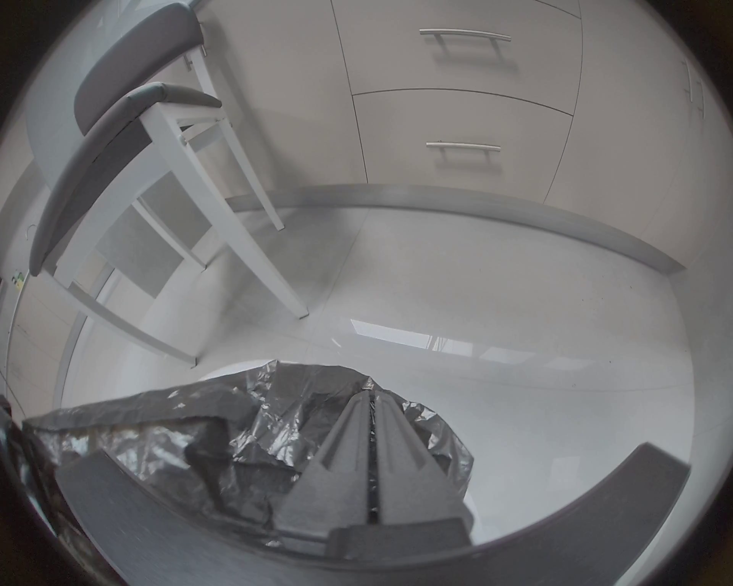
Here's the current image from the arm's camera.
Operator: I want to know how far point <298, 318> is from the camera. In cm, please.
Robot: 41.3 centimetres.
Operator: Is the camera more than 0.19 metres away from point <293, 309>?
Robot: Yes.
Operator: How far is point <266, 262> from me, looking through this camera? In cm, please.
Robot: 28.7 centimetres.
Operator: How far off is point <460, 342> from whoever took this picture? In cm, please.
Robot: 33.5 centimetres.
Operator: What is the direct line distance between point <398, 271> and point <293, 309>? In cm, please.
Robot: 24.2 centimetres.
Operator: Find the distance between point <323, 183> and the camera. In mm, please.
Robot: 520 millimetres.
